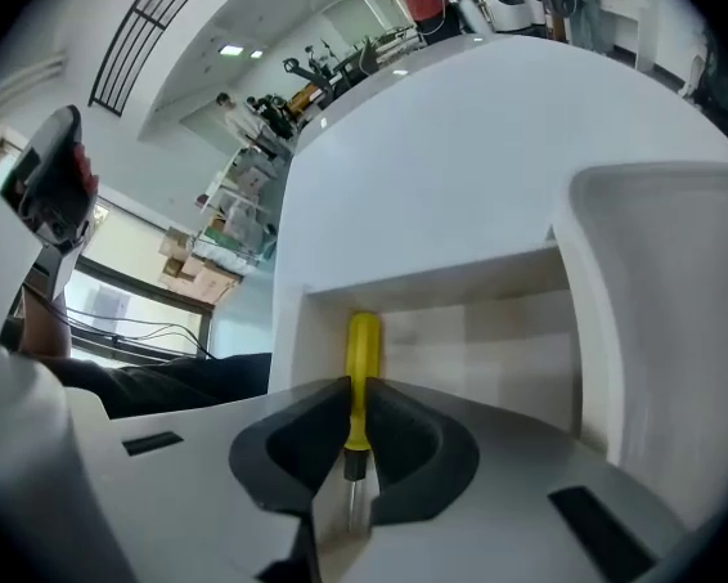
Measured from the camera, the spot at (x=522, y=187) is 0.1 m away.
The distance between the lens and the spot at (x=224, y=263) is 1.6 m.
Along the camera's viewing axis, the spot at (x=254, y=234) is 1.7 m out.
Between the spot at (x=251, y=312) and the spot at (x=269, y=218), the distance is 1.1 m.
